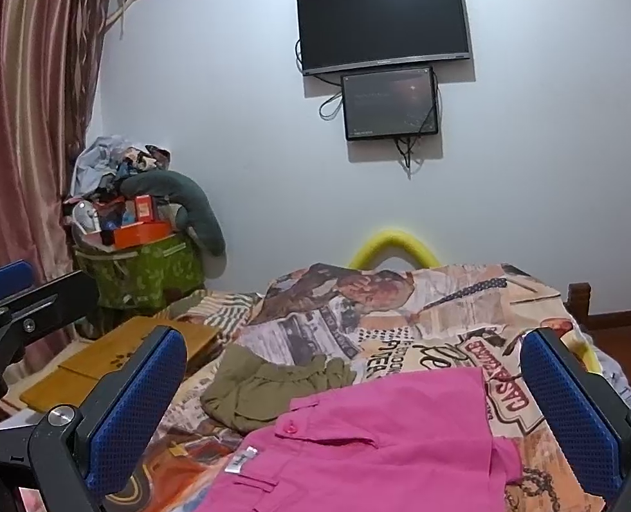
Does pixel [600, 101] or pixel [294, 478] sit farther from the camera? Pixel [600, 101] is more distant.
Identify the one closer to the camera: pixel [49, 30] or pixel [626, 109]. The nearer one is pixel [626, 109].
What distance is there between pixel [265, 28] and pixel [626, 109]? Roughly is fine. I get 1.7 m.
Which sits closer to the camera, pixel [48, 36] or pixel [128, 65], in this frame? Pixel [48, 36] is nearer the lens.
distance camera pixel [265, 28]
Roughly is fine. 1.7 m or so.
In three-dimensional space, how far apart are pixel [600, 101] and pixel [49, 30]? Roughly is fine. Close to 2.8 m.
